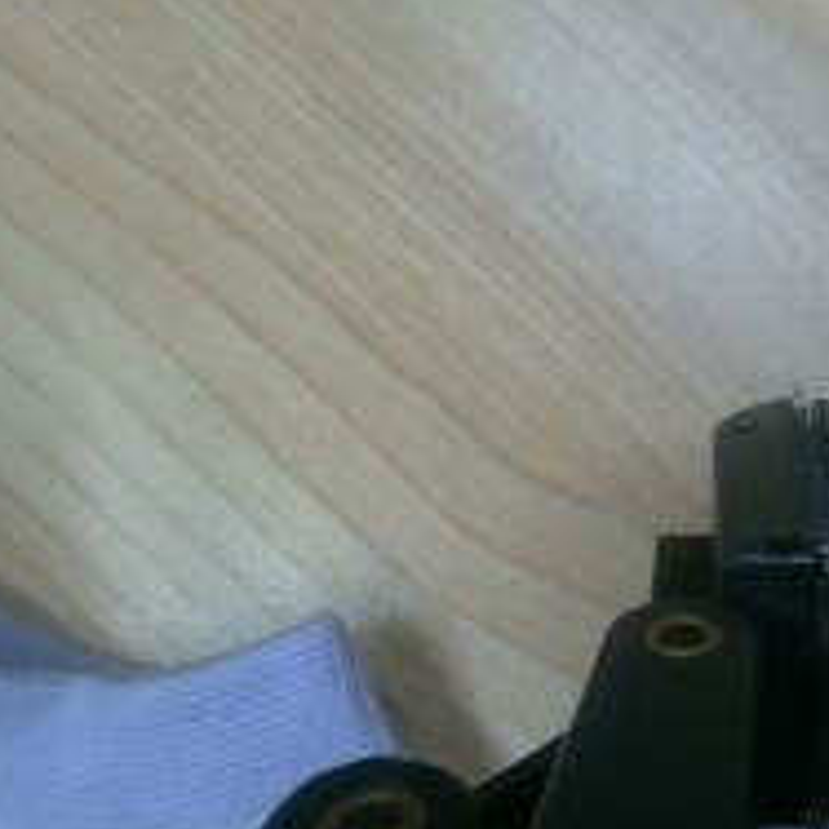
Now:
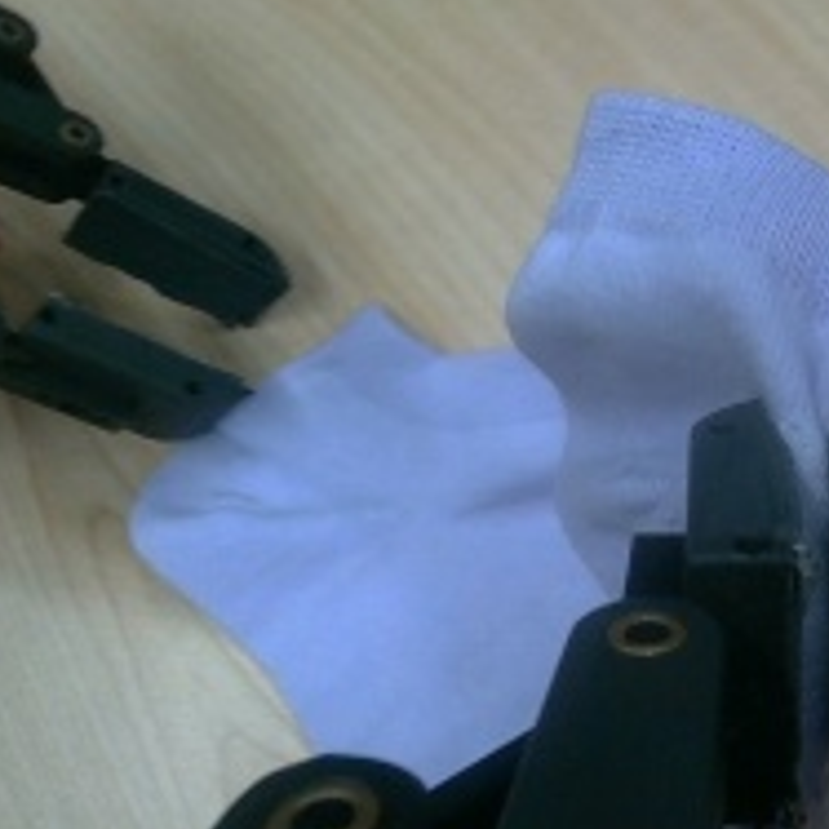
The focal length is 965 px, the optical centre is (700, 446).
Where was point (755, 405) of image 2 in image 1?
moved
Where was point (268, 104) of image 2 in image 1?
out of view
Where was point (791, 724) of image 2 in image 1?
on the gripper
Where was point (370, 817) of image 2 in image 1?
on the gripper
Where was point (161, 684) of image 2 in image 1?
out of view
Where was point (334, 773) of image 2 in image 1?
on the gripper
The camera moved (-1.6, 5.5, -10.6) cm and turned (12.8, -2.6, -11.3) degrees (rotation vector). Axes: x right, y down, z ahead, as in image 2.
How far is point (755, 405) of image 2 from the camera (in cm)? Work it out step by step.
Match in image 1: it moved, so can't triangulate
Depth by eye ≈ 9.7 cm
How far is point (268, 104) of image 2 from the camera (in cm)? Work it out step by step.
Match in image 1: out of view, so can't triangulate
Depth by eye ≈ 25.4 cm
